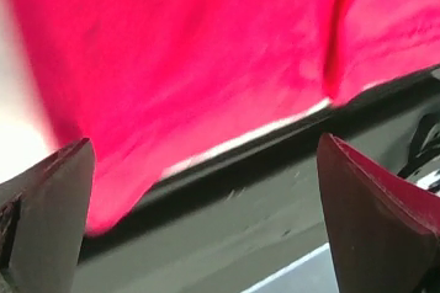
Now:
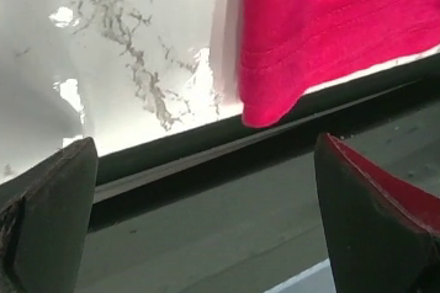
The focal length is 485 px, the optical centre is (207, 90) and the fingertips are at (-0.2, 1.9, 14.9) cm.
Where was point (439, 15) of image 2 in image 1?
[300, 90]
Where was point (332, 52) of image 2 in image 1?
[174, 148]
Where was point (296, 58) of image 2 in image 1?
[126, 166]
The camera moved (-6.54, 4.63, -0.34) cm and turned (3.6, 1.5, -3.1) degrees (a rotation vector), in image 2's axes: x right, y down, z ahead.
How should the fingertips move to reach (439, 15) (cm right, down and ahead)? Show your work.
Match in image 1: (300, 90)
Lens distortion: small
Corrected for the turn = (300, 90) rotated by (-3.6, -1.5, 3.1) degrees = (286, 125)
Parallax in x = 286 - 439 = -153 px
Pixels from centre = 286 - 207 = 79 px
Depth = (focal length · move right - pixels from centre · move ahead) / parallax = (485 · (-6.54) - 79 · (-0.34)) / (-153) = (-3171.9 - (-26.86)) / (-153) = -3145.04 / (-153) = 20.6 cm
Right of the camera = (x - centre x) · depth / focal length = (439 - 207) · 20.6 / 485 = 9.9 cm
Down from the camera = (y - centre y) · depth / focal length = (15 - 90) · 20.6 / 485 = -3.2 cm
From the fingertips = (right, down, depth) - fingertips = (9.9, -3.2, 20.6) - (-0.2, 1.9, 14.9) = (10.1, -5.1, 5.7) cm
Between the fingers? no
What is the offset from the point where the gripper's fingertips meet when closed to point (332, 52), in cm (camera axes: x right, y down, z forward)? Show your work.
Match in image 1: (174, 148)
Lens distortion: small
Corrected for the turn = (174, 148) rotated by (-3.6, -1.5, 3.1) degrees = (157, 177)
Parallax in x = 157 - 332 = -175 px
Pixels from centre = 157 - 207 = -50 px
Depth = (focal length · move right - pixels from centre · move ahead) / parallax = (485 · (-6.54) - (-50) · (-0.34)) / (-175) = (-3171.9 - 17) / (-175) = -3188.9 / (-175) = 18.2 cm
Right of the camera = (x - centre x) · depth / focal length = (332 - 207) · 18.2 / 485 = 4.7 cm
Down from the camera = (y - centre y) · depth / focal length = (52 - 90) · 18.2 / 485 = -1.4 cm
From the fingertips = (right, down, depth) - fingertips = (4.7, -1.4, 18.2) - (-0.2, 1.9, 14.9) = (4.9, -3.3, 3.3) cm
Between the fingers? no
